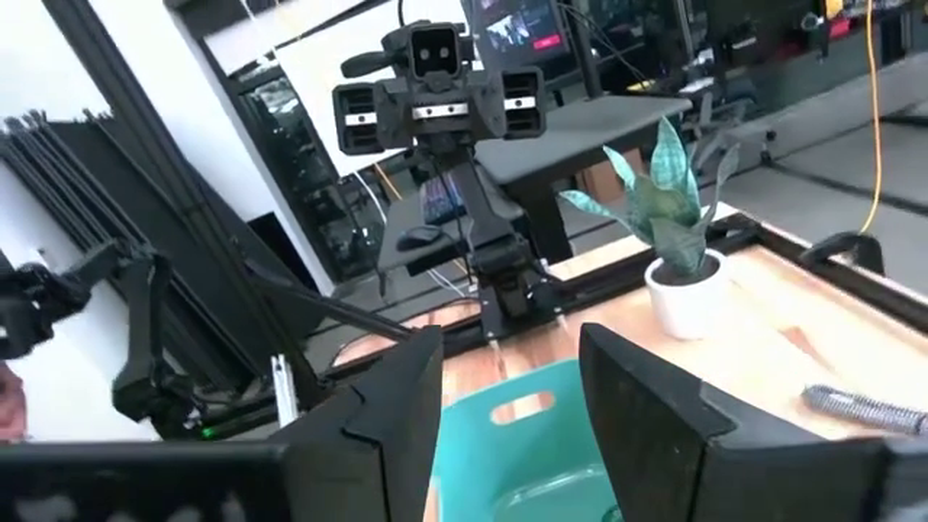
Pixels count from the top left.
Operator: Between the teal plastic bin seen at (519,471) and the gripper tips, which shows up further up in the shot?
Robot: the gripper tips
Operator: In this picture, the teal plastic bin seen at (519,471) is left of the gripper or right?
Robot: right
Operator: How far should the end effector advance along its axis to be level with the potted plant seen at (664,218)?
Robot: 0.389 metres
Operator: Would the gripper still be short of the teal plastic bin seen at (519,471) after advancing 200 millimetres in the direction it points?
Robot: yep
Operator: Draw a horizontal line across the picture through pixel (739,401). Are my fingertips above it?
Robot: yep
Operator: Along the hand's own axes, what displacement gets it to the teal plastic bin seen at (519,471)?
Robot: right 0.035 metres, then down 0.294 metres, then forward 0.256 metres
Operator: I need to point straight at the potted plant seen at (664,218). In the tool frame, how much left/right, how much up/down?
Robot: right 0.194 metres, then down 0.076 metres
